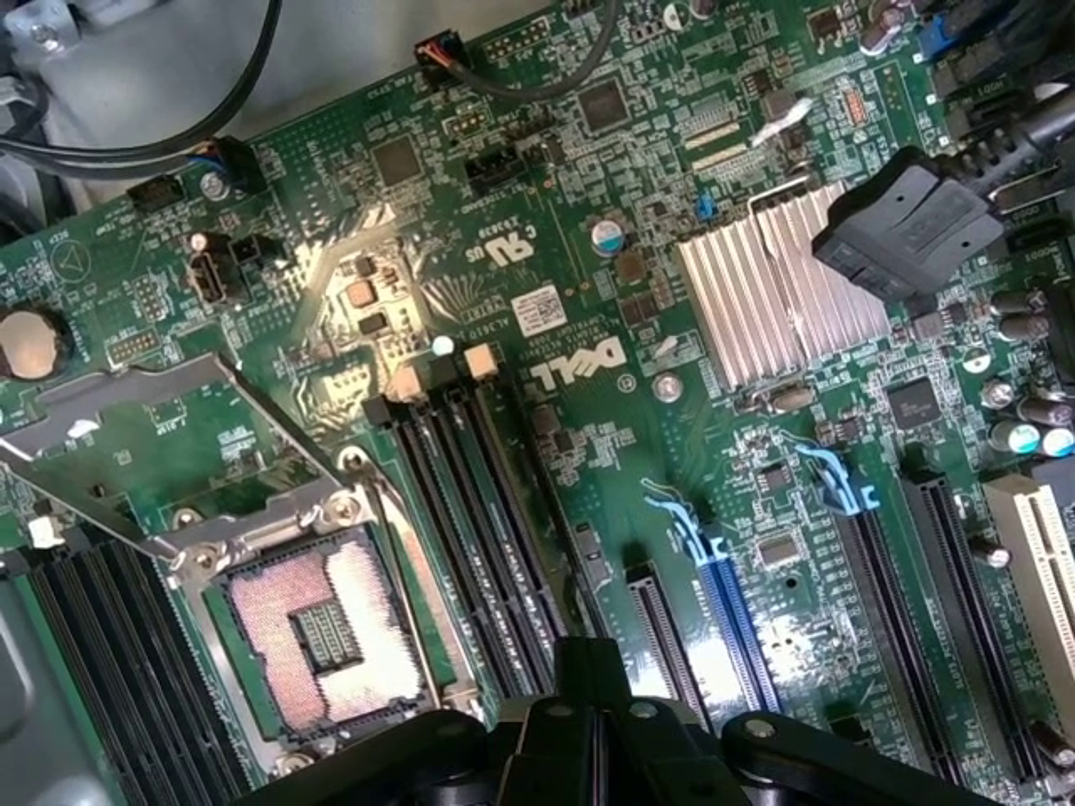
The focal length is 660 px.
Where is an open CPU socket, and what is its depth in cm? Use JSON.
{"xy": [319, 632], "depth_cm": 20.1}
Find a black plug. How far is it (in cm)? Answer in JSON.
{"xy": [917, 229], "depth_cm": 11.3}
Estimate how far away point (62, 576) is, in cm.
20.2
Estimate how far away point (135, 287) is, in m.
0.195
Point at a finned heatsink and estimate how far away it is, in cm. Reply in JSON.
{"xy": [775, 303], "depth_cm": 17.2}
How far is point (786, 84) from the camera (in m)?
0.175
